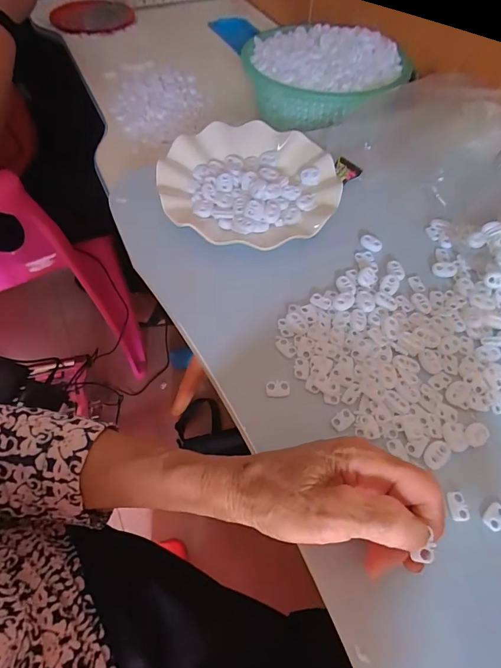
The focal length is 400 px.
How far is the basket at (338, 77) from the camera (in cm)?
56.6
